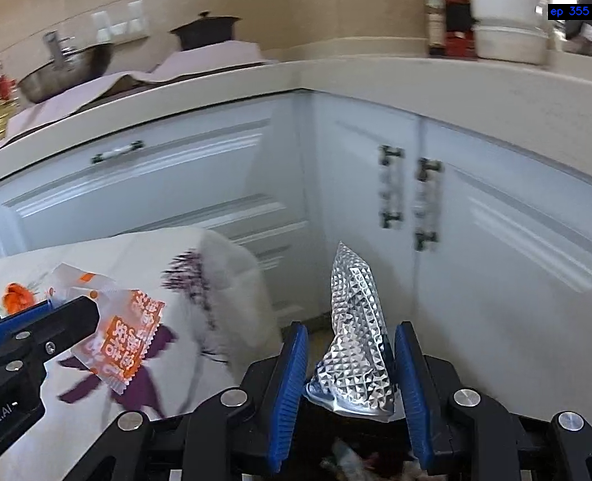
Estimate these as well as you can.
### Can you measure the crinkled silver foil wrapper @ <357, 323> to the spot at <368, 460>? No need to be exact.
The distance is about 424 millimetres.

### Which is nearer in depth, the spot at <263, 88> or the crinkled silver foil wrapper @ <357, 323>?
Closer: the crinkled silver foil wrapper @ <357, 323>

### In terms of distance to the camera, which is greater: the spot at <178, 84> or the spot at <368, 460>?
It's the spot at <178, 84>.

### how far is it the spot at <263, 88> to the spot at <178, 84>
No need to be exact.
roughly 174 millimetres

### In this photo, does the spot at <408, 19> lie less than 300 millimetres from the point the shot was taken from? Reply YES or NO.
NO

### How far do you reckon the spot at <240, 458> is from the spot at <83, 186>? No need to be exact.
~751 millimetres

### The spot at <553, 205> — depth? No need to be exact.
Somewhere near 221 millimetres.

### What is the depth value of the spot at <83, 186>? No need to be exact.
About 645 millimetres.

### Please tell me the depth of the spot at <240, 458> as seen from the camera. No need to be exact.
Depth: 66 millimetres.

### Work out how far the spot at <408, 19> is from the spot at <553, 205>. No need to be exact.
~748 millimetres

